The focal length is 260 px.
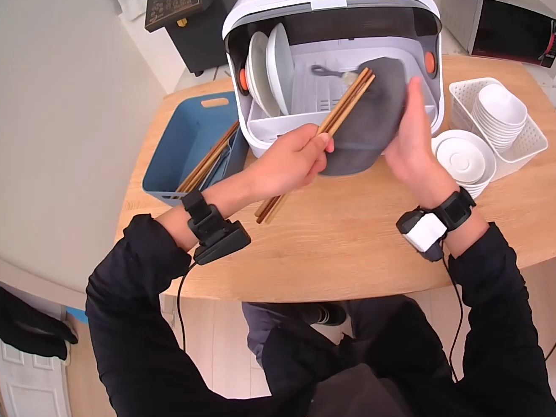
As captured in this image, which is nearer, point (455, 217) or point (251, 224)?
point (455, 217)

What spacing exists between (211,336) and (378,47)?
1386 mm

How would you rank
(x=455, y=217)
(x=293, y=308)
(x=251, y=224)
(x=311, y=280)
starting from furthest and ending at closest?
(x=293, y=308) > (x=251, y=224) > (x=311, y=280) > (x=455, y=217)

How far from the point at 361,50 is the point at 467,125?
0.974ft

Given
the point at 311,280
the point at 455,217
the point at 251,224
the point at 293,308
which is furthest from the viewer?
the point at 293,308

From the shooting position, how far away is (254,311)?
691 mm

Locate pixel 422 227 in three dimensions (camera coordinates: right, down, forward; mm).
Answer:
(163, 25, 260)

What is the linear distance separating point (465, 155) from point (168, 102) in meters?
0.79

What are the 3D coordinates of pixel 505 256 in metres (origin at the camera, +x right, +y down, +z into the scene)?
(0.263, 0.064, 0.212)

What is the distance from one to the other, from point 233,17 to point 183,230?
337 mm

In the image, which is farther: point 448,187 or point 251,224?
point 251,224

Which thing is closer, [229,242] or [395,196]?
[229,242]

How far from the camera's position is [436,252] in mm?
263

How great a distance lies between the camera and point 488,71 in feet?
1.66

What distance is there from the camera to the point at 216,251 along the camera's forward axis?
300 mm

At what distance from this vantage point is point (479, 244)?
237mm

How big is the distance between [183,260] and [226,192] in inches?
3.51

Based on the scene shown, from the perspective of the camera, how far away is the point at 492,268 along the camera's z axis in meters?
0.22

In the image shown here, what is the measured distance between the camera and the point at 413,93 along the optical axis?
0.25 m

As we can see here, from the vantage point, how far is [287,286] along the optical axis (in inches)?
15.76

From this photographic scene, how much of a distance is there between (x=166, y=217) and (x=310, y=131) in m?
0.19

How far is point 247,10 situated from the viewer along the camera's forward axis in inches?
12.48

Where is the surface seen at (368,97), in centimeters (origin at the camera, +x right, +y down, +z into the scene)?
(12.0, -14.9, 31.1)
